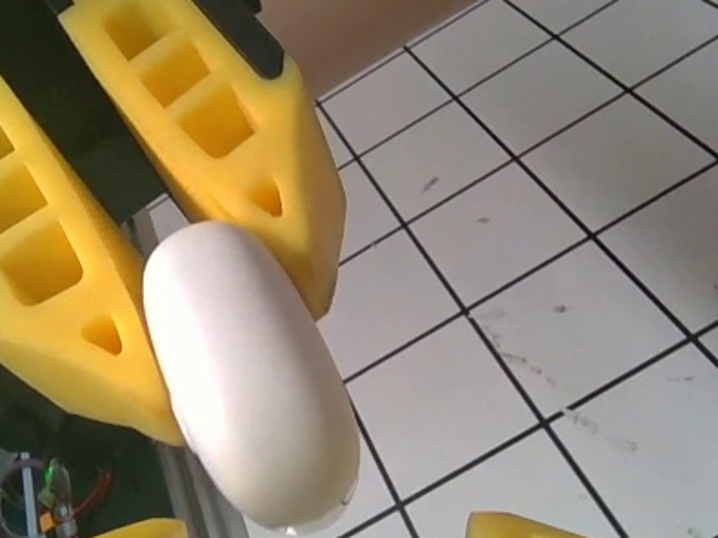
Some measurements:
What's the straight distance from the spot at pixel (4,380) over to the spot at pixel (660,448)?
A) 21 cm
B) 39 cm
C) 6 cm
D) 11 cm
Answer:
B
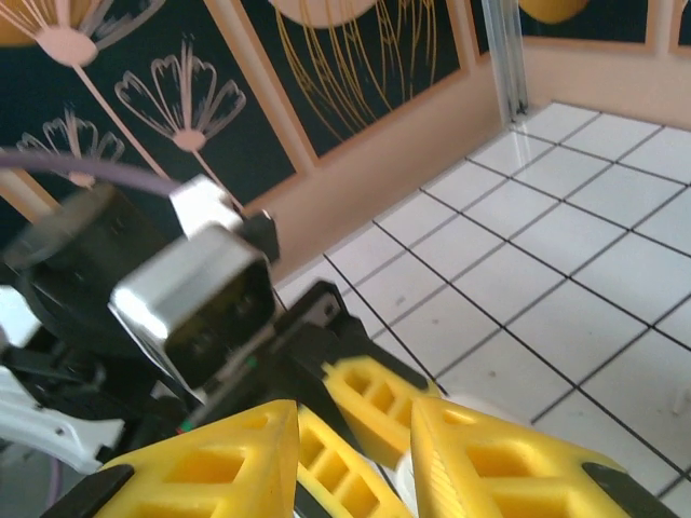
What's the straight distance from the spot at pixel (373,113) over to the spot at pixel (57,176)?
A) 10 cm
B) 17 cm
C) 48 cm
D) 29 cm
Answer:
C
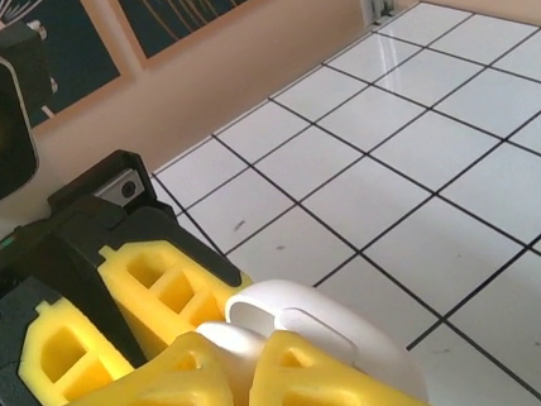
What's the straight distance from the spot at pixel (263,68) over to the spot at pixel (407,323)?
A) 11 cm
B) 24 cm
C) 104 cm
D) 50 cm
Answer:
D
